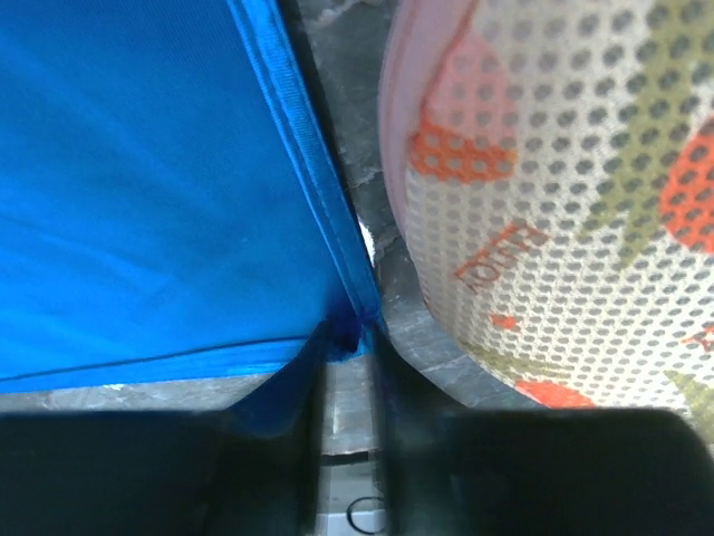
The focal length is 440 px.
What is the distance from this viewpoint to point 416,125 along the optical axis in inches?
2.44

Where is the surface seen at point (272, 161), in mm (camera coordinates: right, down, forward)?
(-20, -26, 104)

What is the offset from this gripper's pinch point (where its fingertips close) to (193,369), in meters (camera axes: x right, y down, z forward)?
(-0.066, 0.022, 0.035)

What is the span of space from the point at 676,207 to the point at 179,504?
0.232ft

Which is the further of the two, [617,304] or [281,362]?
[281,362]

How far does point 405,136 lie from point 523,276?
0.03m

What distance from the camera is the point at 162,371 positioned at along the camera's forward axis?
188mm

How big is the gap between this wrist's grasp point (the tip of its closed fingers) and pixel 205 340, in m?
0.06

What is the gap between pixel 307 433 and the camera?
0.07 metres

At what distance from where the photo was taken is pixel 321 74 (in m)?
0.09

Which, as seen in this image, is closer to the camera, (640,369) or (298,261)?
(640,369)

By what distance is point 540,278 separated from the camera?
77 millimetres

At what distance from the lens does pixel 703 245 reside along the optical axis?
0.218 feet

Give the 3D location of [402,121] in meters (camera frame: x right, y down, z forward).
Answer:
(0.007, -0.022, 0.063)

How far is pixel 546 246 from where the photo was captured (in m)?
0.07

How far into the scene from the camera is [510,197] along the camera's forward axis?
0.211 ft

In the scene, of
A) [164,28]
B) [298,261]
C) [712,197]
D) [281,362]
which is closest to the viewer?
[712,197]

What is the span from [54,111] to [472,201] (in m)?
0.09

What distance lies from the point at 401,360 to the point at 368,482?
0.25 m

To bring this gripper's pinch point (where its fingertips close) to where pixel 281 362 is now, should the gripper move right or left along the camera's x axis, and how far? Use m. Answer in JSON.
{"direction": "left", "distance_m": 0.028}

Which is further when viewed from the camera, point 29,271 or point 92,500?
point 29,271

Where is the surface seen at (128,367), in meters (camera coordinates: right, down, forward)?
(-0.098, 0.043, 0.188)

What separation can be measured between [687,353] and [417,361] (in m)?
0.10

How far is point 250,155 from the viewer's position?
103mm

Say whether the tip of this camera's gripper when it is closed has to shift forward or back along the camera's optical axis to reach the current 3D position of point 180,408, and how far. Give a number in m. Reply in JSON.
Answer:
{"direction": "forward", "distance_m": 0.074}

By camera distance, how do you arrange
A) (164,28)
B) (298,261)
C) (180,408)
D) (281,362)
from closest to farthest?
(164,28)
(298,261)
(281,362)
(180,408)

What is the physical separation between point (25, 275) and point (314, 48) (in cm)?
12.4
